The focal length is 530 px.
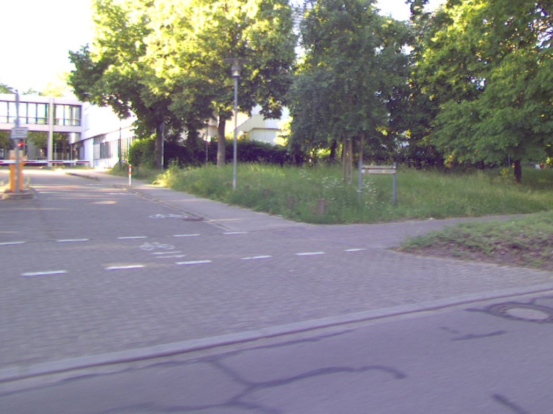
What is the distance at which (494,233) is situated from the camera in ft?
28.5

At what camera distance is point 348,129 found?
606 inches

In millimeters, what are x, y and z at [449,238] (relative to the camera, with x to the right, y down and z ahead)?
(2918, 496, 8896)

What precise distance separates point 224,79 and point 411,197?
39.4 ft

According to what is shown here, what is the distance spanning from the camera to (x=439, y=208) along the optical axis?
13.6m

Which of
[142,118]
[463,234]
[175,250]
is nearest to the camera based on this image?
[175,250]

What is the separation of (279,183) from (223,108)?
30.2 feet

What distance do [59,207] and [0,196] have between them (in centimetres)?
320

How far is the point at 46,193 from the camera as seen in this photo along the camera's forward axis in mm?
16522

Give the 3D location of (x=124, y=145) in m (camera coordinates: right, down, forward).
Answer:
(-12.56, -4.93, 43.80)

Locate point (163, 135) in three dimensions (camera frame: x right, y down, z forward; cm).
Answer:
(-720, -439, 3356)

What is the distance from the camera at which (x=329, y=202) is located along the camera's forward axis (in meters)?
12.4

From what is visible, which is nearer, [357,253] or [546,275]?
[546,275]

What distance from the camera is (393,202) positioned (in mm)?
13897

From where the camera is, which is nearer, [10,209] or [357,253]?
[357,253]

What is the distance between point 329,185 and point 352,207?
0.83 meters

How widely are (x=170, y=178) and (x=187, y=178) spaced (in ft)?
7.39

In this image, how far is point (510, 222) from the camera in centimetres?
893

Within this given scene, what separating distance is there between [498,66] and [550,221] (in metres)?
13.3

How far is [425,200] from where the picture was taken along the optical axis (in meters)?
13.7

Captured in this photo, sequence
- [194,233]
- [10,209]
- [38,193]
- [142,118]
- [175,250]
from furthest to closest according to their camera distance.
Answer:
[142,118] → [38,193] → [10,209] → [194,233] → [175,250]

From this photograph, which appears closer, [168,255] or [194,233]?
[168,255]

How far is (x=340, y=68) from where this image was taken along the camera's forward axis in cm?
1507
